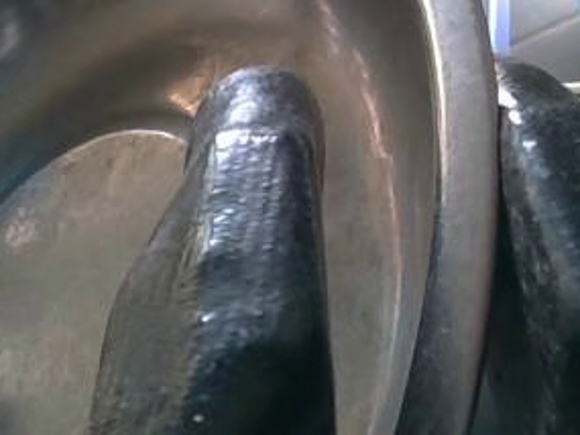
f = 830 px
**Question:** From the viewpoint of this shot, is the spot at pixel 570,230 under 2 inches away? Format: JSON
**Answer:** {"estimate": false}

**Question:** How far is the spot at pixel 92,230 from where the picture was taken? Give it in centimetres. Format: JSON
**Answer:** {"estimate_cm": 18.4}

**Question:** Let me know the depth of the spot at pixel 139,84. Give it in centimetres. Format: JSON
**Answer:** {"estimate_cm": 18.9}

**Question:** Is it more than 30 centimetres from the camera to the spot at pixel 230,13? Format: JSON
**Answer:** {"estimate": false}

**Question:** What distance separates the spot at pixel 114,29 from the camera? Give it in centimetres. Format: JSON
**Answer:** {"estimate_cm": 19.2}

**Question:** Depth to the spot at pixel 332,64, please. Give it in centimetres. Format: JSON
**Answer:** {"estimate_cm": 14.1}

